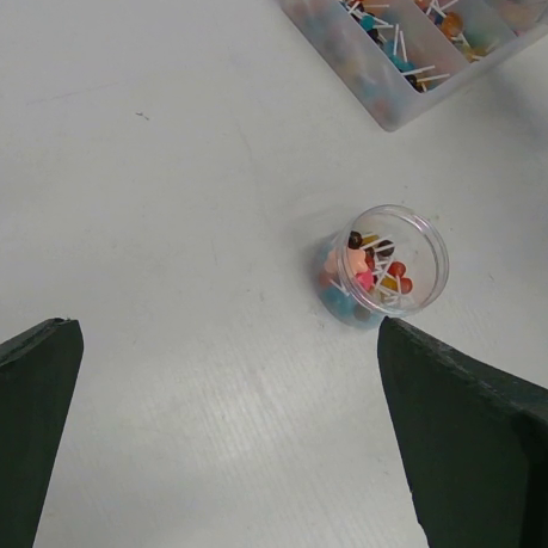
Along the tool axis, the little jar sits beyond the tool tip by 7 inches.
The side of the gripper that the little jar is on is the right.
